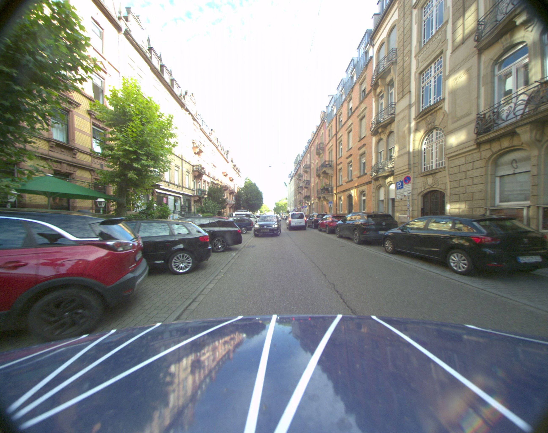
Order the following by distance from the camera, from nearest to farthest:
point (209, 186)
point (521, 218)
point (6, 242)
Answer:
point (6, 242) → point (521, 218) → point (209, 186)

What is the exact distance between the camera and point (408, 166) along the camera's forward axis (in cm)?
1118

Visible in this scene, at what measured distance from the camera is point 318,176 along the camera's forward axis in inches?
1253

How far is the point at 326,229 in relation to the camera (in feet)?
49.4

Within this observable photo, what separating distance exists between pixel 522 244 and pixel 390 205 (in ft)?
34.0

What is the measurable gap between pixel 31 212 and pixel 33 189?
372cm

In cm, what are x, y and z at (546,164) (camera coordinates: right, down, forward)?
(822, -165, 583)

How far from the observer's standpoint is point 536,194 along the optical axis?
19.5 feet

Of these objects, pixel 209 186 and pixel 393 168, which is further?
pixel 209 186

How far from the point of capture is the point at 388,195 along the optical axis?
13.8 m

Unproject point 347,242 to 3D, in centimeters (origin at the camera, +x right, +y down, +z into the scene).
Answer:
(416, 137, 1104)

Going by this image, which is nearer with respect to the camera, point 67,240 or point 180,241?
point 67,240

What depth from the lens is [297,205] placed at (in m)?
63.2

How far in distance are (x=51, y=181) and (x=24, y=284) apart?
984cm

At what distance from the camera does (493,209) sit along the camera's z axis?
726 centimetres

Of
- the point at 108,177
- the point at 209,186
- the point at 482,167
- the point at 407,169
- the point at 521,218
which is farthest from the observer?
the point at 209,186

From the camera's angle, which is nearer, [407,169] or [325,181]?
[407,169]

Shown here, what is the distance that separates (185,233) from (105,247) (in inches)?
100

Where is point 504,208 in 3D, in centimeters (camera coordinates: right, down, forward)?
(836, -36, 703)

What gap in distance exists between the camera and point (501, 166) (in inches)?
277

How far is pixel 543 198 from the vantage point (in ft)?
19.2

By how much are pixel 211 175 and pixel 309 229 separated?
24.5m

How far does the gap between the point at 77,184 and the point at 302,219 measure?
16541 mm
